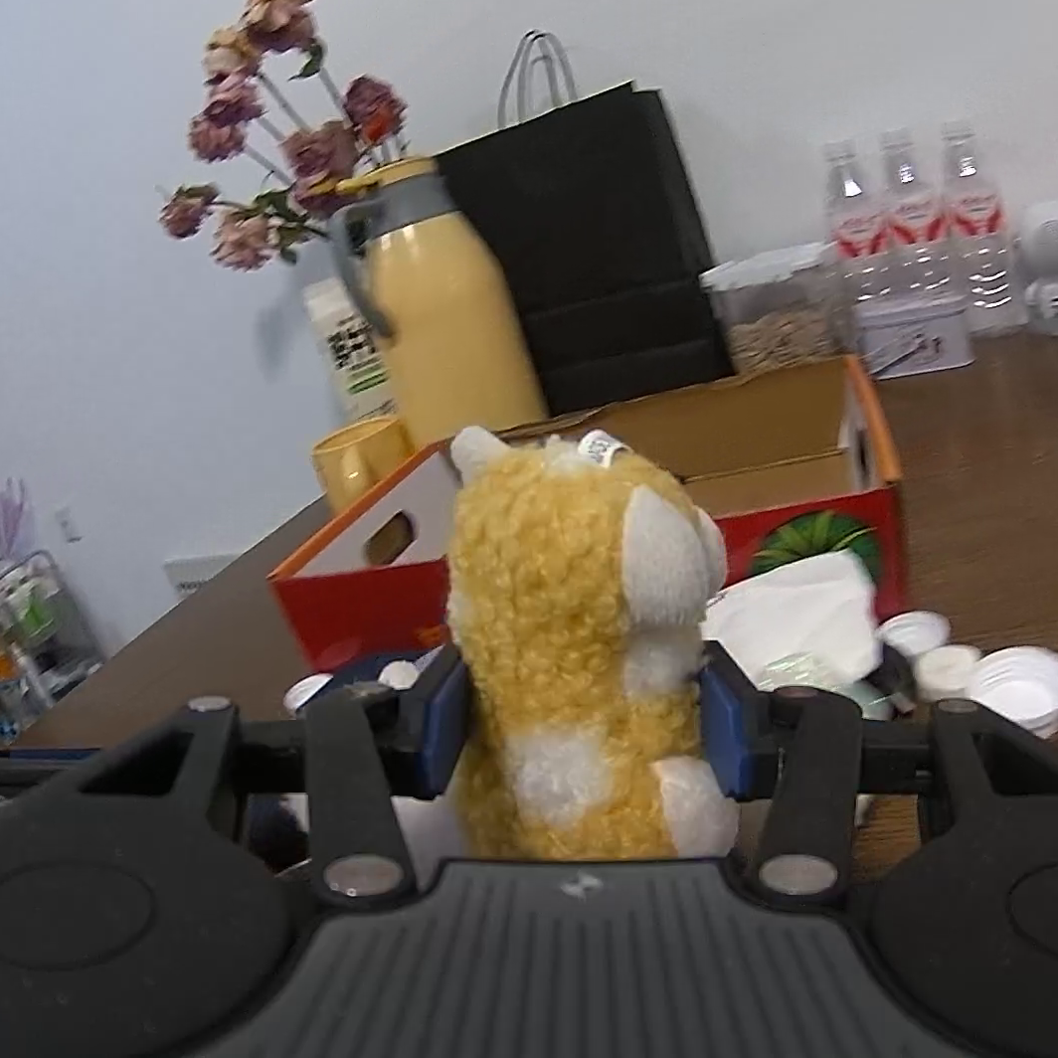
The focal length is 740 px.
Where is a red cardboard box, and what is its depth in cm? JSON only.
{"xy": [790, 453], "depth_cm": 51.6}
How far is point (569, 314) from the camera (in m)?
0.752
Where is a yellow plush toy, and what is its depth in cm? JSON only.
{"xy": [585, 566], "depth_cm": 11.2}
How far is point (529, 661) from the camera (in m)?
0.115
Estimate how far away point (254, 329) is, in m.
1.045
